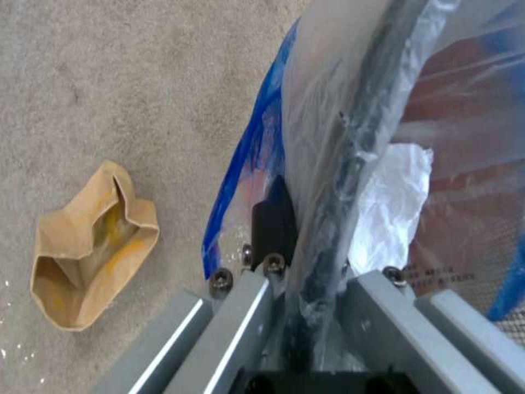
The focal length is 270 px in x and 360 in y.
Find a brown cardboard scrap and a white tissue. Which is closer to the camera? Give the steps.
Brown cardboard scrap: at (93, 244), depth ≈ 35.8 cm
White tissue: at (394, 195), depth ≈ 19.5 cm
Compare the depths: 19.5 < 35.8
Closer: white tissue
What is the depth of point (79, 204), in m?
0.370
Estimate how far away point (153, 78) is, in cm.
40.2
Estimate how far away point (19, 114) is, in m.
0.354
